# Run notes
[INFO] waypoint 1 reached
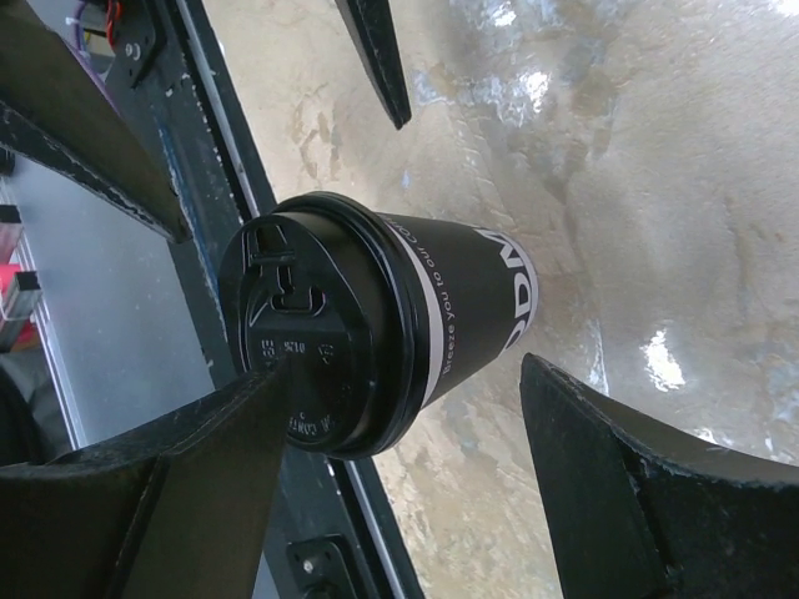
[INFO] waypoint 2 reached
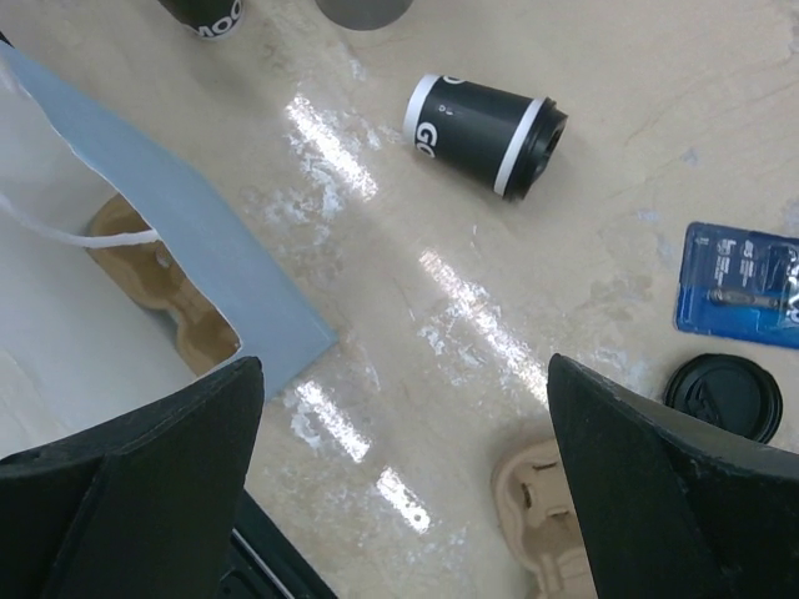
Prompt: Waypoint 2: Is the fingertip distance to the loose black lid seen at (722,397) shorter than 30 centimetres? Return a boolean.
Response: false

